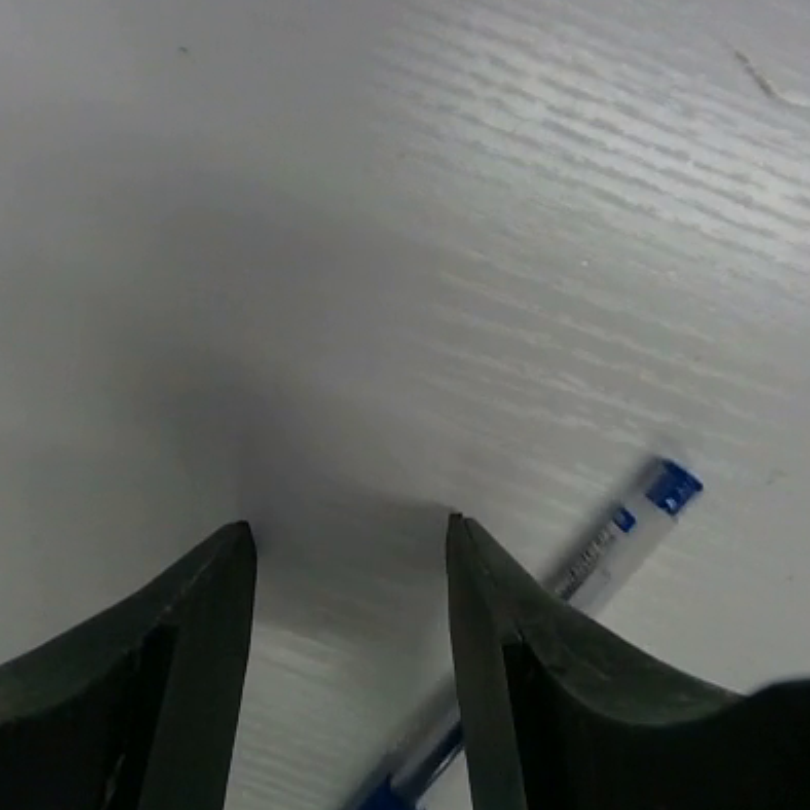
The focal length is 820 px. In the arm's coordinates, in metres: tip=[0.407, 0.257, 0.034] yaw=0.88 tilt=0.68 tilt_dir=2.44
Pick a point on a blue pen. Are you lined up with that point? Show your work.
Blue pen: pixel (646, 517)
Spot straight below the gripper: (350, 531)
Gap right in the image ≈ 0.056 m
Gap up in the image ≈ 0.002 m
Image right, in the arm's axes = (cos(yaw), sin(yaw)) = (cos(0.88), sin(0.88)) = (0.637, 0.771)
Image up, in the arm's axes = (-sin(yaw), cos(yaw)) = (-0.771, 0.637)
Move = gap right * image right + gap up * image up = 0.056 * (0.637, 0.771) + 0.002 * (-0.771, 0.637) = (0.034, 0.044) m
New position = tip + move = (0.407, 0.257) + (0.034, 0.044) = (0.441, 0.301) m
Distance to move = sqrt(0.034^2 + 0.044^2) = 0.056 m
Lined up (within 0.02 m)? 0.056 >= 0.02, so no
